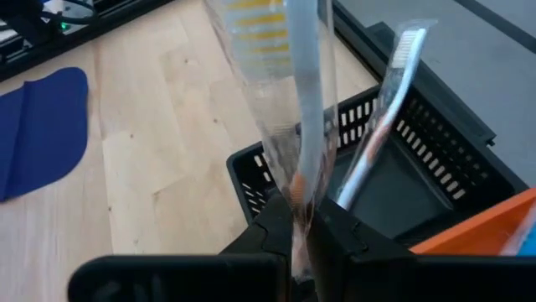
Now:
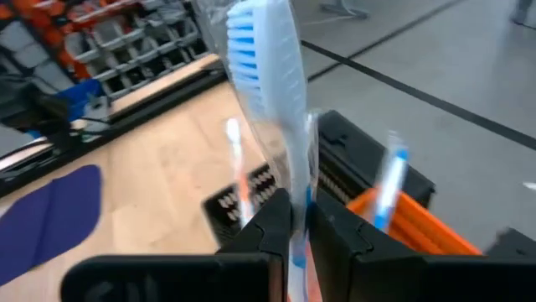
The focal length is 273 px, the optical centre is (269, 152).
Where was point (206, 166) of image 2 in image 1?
[228, 90]
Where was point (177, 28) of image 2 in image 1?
out of view
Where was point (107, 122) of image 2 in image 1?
[92, 6]
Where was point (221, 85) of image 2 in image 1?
out of view
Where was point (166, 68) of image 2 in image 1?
out of view
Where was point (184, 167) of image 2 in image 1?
[197, 87]
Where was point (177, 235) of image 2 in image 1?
[187, 187]
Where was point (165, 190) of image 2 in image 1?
[171, 117]
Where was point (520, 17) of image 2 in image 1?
out of view
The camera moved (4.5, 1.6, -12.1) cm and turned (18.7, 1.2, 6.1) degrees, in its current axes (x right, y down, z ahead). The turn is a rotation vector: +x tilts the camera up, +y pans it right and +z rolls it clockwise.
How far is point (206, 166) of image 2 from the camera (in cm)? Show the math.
Match in image 1: (228, 90)
Lens distortion: small
Corrected for the turn = (228, 90) rotated by (-18.7, -1.2, -6.1) degrees = (221, 185)
Shift in y = 185 - 166 = 19 px
Pixels from centre = 185 - 152 = 33 px
Depth = (focal length * move down - pixels from centre * move ahead) / shift = (273 * 1.6 - 33 * (-12.1)) / 19 = (436.8 - (-399.3)) / 19 = 836.1 / 19 = 44.0 cm
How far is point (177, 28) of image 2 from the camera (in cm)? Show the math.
Match in image 1: out of view, so can't triangulate
Depth: about 198.2 cm
